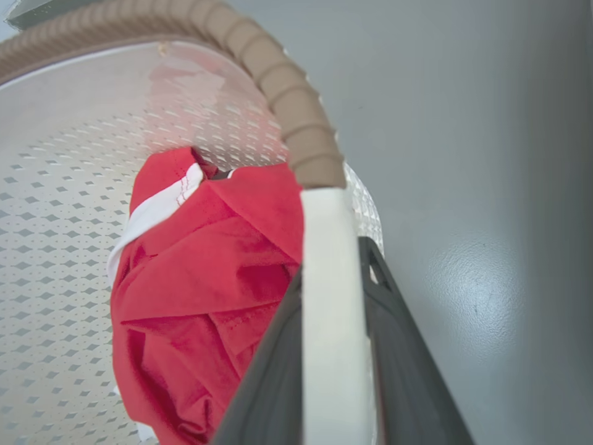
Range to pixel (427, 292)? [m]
0.319 m
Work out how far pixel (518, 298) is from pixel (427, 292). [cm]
9.0 cm
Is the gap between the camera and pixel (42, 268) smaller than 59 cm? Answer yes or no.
yes
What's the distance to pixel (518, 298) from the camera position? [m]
0.283 m
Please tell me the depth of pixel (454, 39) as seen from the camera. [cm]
37.4 cm
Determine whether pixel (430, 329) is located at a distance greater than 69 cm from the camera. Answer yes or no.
no
